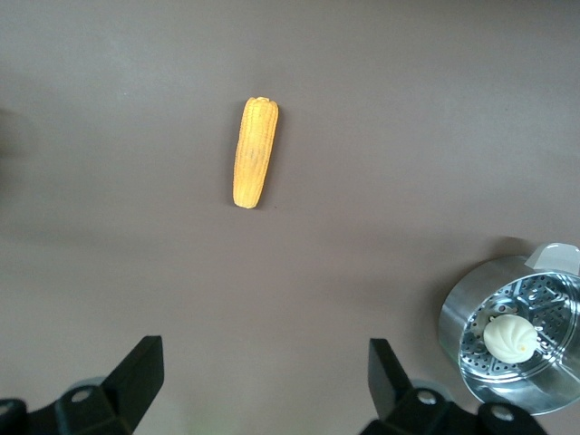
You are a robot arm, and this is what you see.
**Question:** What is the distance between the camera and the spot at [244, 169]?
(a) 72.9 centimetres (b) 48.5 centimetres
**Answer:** b

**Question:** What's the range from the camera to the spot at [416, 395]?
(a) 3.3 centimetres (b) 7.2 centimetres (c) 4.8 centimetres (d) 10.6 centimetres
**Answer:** d

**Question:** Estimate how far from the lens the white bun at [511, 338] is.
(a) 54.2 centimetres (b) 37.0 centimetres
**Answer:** a

